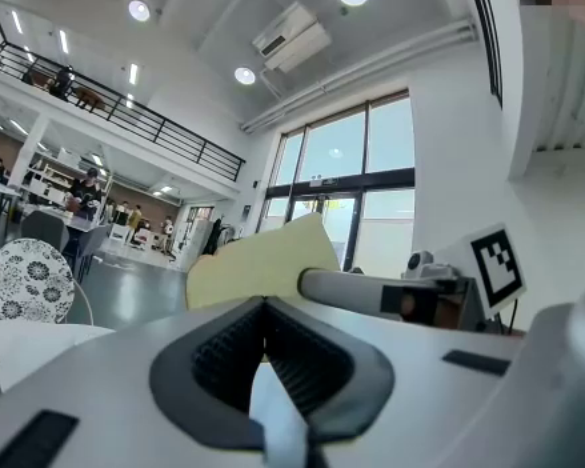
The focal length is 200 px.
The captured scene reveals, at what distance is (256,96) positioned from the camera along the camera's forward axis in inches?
179.99

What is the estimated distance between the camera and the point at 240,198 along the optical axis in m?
5.08

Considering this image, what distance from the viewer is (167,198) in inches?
213.34

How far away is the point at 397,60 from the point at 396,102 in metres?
0.74

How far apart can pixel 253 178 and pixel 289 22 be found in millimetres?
3561

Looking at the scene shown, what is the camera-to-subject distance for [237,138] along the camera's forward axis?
5.14 meters

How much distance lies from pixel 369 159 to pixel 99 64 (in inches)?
247.52

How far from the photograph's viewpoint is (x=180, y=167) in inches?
161.43

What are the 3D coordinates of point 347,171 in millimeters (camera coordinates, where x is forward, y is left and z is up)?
(3574, -1026, 1121)

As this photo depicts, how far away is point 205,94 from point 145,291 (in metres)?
4.82

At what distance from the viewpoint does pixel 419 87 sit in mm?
2513

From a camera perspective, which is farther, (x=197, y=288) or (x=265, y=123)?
(x=265, y=123)

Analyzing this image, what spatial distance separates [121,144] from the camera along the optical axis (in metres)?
3.06

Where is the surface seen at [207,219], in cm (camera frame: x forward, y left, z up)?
(548.8, 246.7, 38.5)

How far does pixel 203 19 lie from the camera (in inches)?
99.76

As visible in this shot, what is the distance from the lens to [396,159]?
299.7 cm

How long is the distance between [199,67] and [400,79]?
463.5 centimetres

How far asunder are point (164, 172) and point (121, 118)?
168.5 cm

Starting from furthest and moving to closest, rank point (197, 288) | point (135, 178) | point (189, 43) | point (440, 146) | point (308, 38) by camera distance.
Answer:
point (135, 178) > point (189, 43) > point (308, 38) > point (440, 146) > point (197, 288)

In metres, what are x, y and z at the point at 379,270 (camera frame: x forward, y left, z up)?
(2.952, -1.271, -0.543)

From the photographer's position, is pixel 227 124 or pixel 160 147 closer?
pixel 160 147

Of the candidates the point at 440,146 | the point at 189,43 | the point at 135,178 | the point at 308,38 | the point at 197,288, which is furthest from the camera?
the point at 135,178

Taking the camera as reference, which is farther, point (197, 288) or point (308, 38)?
point (308, 38)
